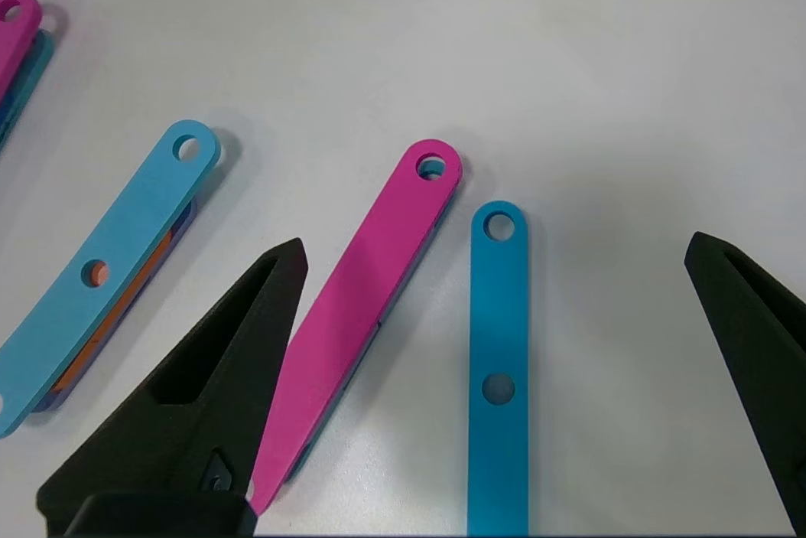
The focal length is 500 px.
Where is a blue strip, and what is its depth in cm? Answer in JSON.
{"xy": [497, 359], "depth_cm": 15.2}
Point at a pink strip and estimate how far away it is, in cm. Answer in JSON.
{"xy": [362, 298], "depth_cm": 15.5}
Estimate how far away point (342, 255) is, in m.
0.157
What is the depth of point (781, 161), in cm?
16.6
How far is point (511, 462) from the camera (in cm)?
14.7
